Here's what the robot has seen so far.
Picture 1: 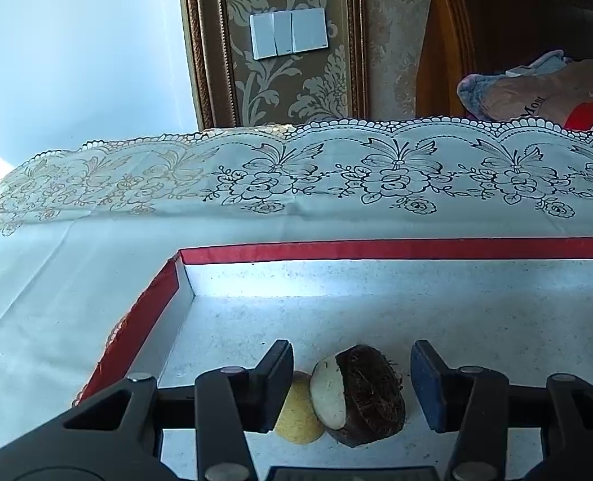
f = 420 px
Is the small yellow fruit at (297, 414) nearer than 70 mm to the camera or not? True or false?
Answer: false
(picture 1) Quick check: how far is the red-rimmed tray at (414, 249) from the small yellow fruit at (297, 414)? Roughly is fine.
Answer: 116 mm
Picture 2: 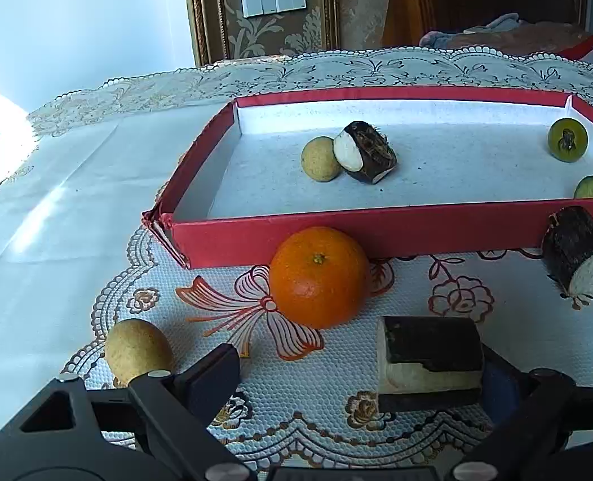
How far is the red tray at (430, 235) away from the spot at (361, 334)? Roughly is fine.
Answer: 61 mm
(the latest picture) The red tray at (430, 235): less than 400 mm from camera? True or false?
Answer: true
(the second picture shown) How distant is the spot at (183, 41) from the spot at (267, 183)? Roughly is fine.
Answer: 678 mm
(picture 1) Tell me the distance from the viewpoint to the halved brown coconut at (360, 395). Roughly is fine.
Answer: 133 mm
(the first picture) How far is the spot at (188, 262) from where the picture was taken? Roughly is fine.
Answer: 245 mm
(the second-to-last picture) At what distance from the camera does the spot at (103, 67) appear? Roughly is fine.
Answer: 663 mm
